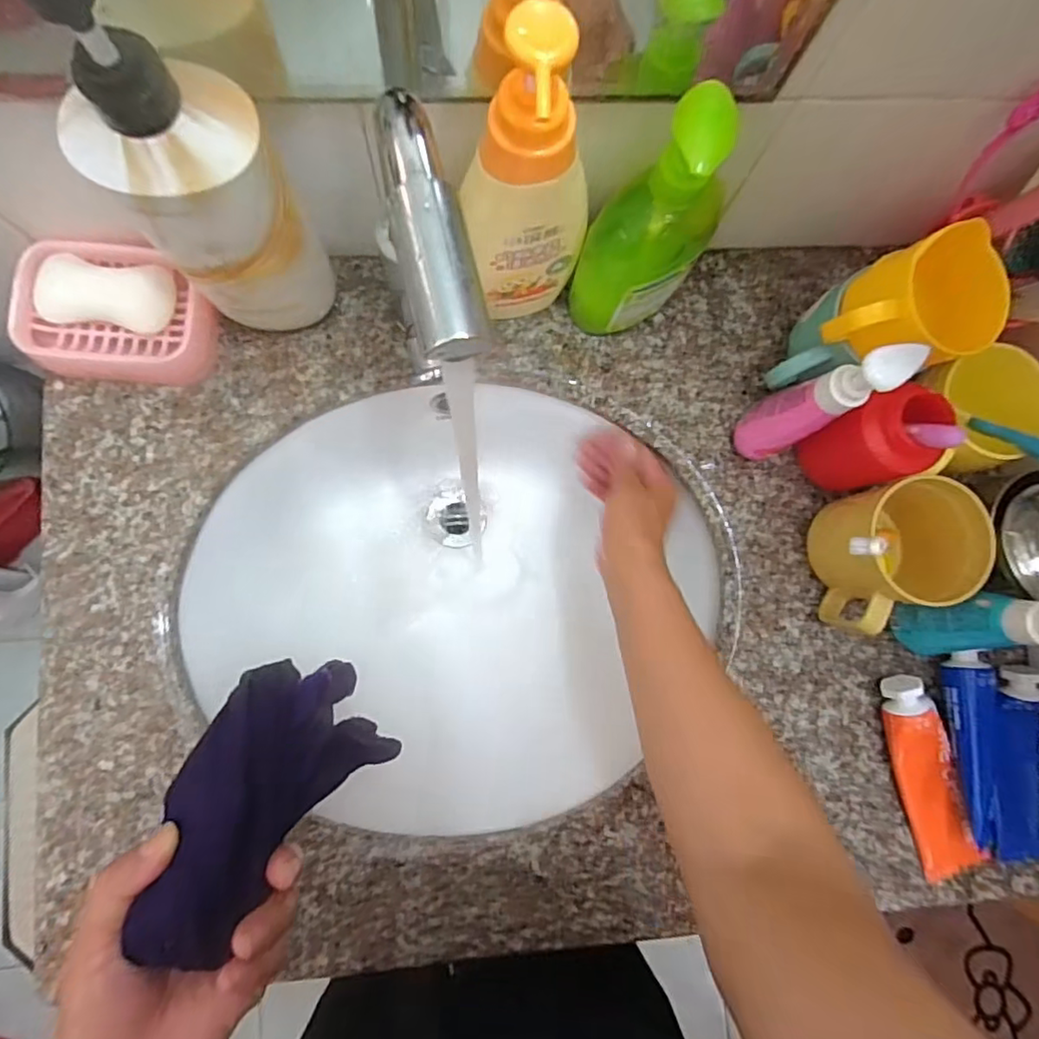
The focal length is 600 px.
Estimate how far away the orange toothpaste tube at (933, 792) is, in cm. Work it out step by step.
Opposite edges: (890, 675), (959, 875)
Real span ~ 15.8 cm
Span in the image = sqrt((959 - 890)**2 + (875 - 675)**2) = 212 px
Depth = focal length * real span / span in the image = 600 * 15.8 / 212 = 44.7 cm
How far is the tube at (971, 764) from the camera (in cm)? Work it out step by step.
Opposite edges: (979, 652), (979, 848)
Real span ~ 14.5 cm
Span in the image = 848 - 652 = 196 px
Depth = focal length * real span / span in the image = 600 * 14.5 / 196 = 44.4 cm
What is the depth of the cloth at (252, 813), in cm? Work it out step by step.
Opposite edges: (356, 671), (122, 955)
Real span ~ 19.5 cm
Span in the image = sqrt((356 - 122)**2 + (955 - 671)**2) = 368 px
Depth = focal length * real span / span in the image = 600 * 19.5 / 368 = 31.8 cm
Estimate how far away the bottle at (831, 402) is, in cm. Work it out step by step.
Opposite edges: (735, 450), (925, 345)
Real span ~ 14.7 cm
Span in the image = sqrt((925 - 735)**2 + (450 - 345)**2) = 217 px
Depth = focal length * real span / span in the image = 600 * 14.7 / 217 = 40.6 cm
